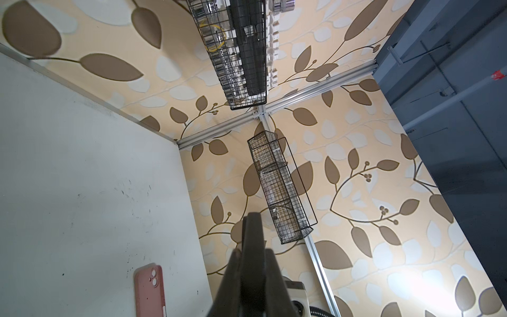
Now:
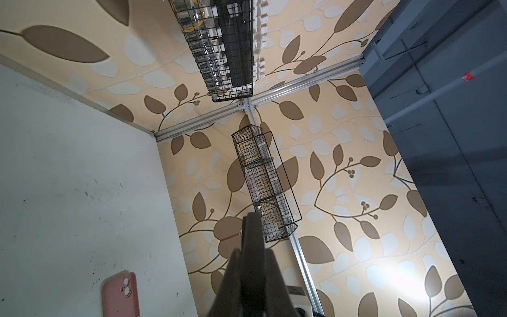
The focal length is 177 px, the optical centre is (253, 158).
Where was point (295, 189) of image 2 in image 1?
[310, 193]
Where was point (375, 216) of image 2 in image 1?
[396, 222]
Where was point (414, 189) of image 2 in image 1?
[438, 193]
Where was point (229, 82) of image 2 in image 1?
[245, 92]
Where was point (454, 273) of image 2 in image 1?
[489, 286]
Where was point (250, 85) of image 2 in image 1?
[264, 94]
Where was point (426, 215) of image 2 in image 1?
[453, 222]
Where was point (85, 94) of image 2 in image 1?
[122, 108]
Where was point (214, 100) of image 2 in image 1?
[232, 108]
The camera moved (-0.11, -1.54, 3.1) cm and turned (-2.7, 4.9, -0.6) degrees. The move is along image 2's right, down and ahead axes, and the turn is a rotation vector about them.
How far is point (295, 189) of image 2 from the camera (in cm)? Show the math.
Match in image 1: (310, 193)
Lens distortion: small
With the camera's turn undone = (310, 193) rotated by (2.7, -4.9, 0.6) degrees = (293, 184)
Shift in y = 184 − 189 = -5 px, too small to triangulate
Depth ≈ 72.4 cm
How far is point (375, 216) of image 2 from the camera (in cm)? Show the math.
Match in image 1: (396, 222)
Lens distortion: small
With the camera's turn undone = (396, 222) rotated by (2.7, -4.9, 0.6) degrees = (370, 210)
Shift in y = 210 − 216 = -6 px, too small to triangulate
Depth ≈ 69.3 cm
